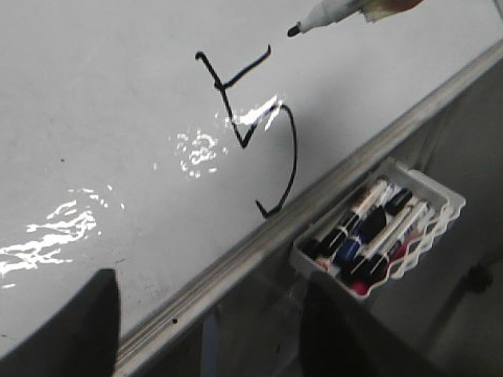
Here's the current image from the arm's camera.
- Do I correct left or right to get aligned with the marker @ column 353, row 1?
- Right.
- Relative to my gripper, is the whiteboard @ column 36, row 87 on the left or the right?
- Left.
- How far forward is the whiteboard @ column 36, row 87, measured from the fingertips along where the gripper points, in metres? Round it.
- 0.17m.
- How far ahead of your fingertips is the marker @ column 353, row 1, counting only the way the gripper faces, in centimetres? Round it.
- 18cm.
